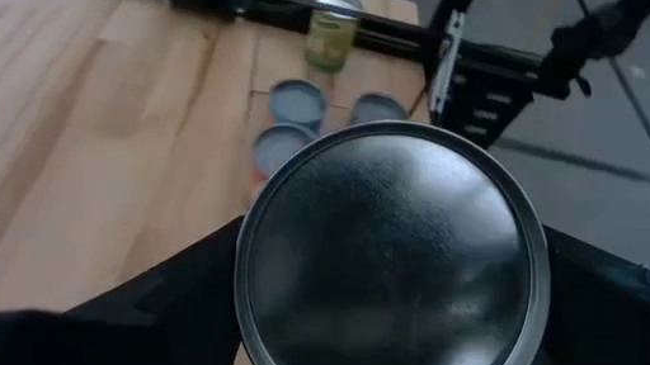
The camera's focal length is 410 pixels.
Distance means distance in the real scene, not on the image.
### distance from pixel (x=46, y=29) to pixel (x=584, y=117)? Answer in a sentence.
A straight line from pixel (x=46, y=29) to pixel (x=584, y=117) would be 232.5 cm long.

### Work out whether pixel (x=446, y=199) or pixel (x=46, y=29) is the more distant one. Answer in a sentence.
Comparing pixel (x=46, y=29) and pixel (x=446, y=199), the more distant object is pixel (x=46, y=29).

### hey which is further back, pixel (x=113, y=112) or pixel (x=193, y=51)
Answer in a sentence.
Between pixel (x=113, y=112) and pixel (x=193, y=51), the one lying at greater depth is pixel (x=193, y=51).

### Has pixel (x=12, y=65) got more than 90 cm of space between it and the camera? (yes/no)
No

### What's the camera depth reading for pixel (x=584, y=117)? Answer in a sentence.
Pixel (x=584, y=117) is at a depth of 207.9 cm.

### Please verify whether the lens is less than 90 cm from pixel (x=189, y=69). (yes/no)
Yes

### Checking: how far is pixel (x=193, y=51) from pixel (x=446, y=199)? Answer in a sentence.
The straight-line distance between pixel (x=193, y=51) and pixel (x=446, y=199) is 58.0 cm.

